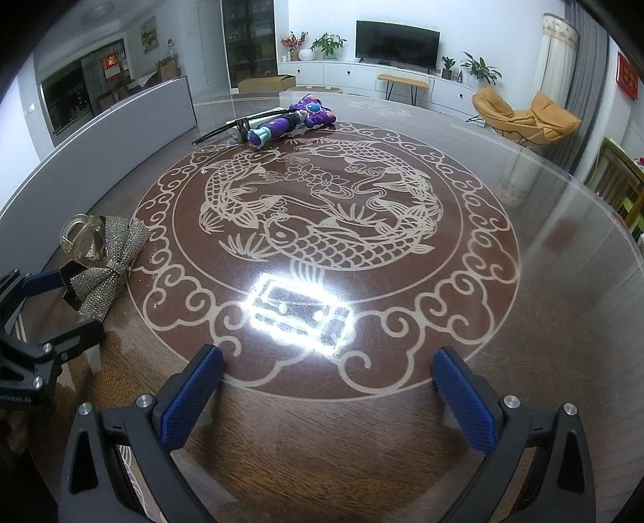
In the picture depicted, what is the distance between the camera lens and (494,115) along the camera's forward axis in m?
1.189

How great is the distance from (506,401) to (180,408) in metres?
0.113

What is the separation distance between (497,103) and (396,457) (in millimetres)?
2303

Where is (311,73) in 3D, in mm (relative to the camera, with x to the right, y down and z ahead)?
(-173, -2407, 2223)

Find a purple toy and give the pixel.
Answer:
[296,117]

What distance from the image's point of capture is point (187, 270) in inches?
5.81

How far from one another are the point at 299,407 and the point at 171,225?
0.172 metres

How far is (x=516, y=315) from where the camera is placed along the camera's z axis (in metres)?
0.126

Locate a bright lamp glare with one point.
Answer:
(300, 311)

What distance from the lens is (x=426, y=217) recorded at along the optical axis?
0.178 m

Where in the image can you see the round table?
(543, 322)

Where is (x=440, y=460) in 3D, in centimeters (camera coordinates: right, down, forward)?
(5.3, 8.6, 8.2)

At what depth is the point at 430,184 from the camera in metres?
0.208

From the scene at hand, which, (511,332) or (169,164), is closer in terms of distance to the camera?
(511,332)

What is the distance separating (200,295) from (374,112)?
0.382m

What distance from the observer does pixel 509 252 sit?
159mm

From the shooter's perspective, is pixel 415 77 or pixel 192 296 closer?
pixel 192 296

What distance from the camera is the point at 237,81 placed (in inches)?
101.27

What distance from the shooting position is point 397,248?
0.519 feet

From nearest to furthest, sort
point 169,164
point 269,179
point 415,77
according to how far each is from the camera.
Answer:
point 269,179 < point 169,164 < point 415,77
